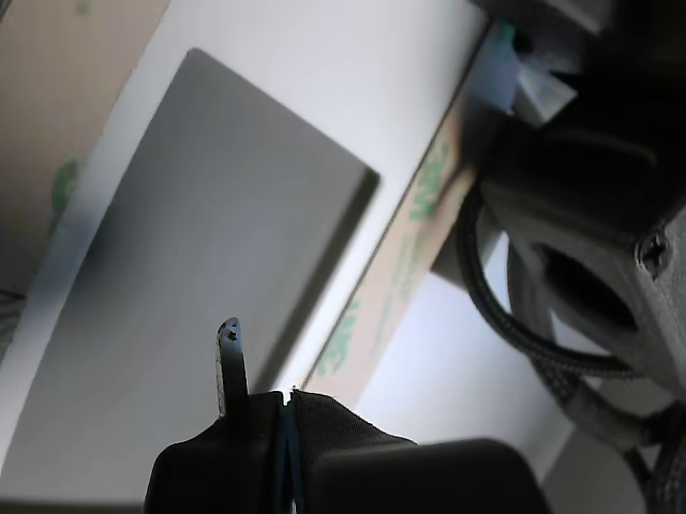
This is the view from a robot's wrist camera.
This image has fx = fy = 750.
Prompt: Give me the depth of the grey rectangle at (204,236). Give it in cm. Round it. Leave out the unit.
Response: 15

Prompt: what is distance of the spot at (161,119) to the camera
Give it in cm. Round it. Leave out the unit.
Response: 13

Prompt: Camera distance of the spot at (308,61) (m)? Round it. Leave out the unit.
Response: 0.15

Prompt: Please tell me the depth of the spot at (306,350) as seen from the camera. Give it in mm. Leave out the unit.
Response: 202

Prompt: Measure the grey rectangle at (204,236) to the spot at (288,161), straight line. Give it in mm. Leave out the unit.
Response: 26

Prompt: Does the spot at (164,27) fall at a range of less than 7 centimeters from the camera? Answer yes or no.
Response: No.

